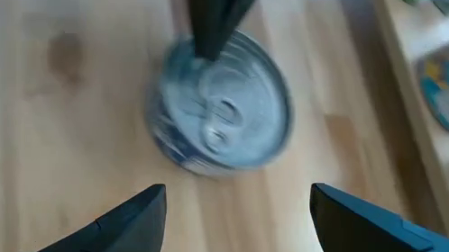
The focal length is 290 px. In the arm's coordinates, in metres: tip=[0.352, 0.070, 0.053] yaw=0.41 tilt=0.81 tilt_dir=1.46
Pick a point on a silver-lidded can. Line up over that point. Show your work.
Silver-lidded can: pixel (220, 117)
Going straight down, the gripper lands at: (179, 211)
Offset right in the picture ≈ 0.008 m
Offset up in the picture ≈ 0.047 m
Picture right, in the arm's axes = (cos(yaw), sin(yaw)) = (cos(0.41), sin(0.41)) = (0.917, 0.399)
Picture up, in the arm's axes = (-sin(yaw), cos(yaw)) = (-0.399, 0.917)
Move = offset right * picture right + offset up * picture up = 0.008 * (0.917, 0.399) + 0.047 * (-0.399, 0.917) = (-0.011, 0.046) m
Target = tip + move = (0.352, 0.070) + (-0.011, 0.046) = (0.341, 0.116) m
Length of the move = sqrt((-0.011)^2 + 0.046^2) = 0.047 m
Lined up before the move (within 0.02 m)? 0.047 >= 0.02, so no
